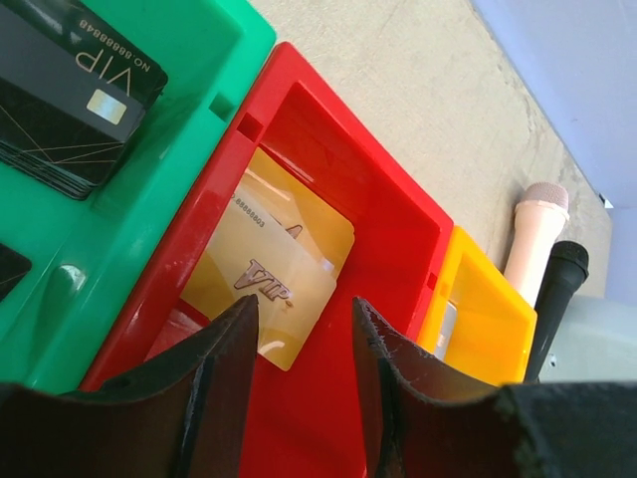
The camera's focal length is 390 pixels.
- closer: the surface at 474,152 or the surface at 215,152: the surface at 215,152
- closer: the surface at 442,351 or the surface at 191,339: the surface at 191,339
- closer: the surface at 212,83 or the surface at 341,92: the surface at 212,83
- camera range to the surface at 573,286: 41.5 cm
- d(the surface at 215,152, the surface at 442,351): 22.5 cm
- the surface at 191,339 distance from the surface at 474,152: 32.7 cm
